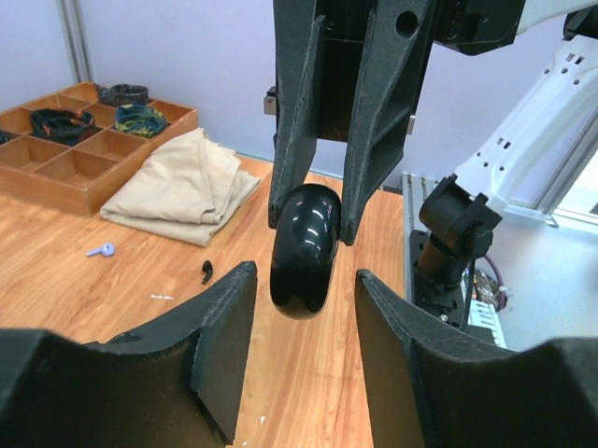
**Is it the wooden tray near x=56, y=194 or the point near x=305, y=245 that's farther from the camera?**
wooden tray

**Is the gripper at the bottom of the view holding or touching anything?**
It doesn't seem to be; its fingers are open.

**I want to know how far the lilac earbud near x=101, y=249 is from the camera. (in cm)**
46.9

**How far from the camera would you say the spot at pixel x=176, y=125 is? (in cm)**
68.8

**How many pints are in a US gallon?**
Eight pints

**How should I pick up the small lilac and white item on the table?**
Pinch it gently, without squeezing hard.

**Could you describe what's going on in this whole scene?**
Over a wooden table, a robot arm reaching in from above holds a glossy black rounded object between its dark fingers, while the camera's own black gripper fingers are open around it. Behind them are a divided wooden tray with dark bundled items, a folded beige cloth and a couple of small objects. Part of a white robot arm is on the right, in front of a pale wall.

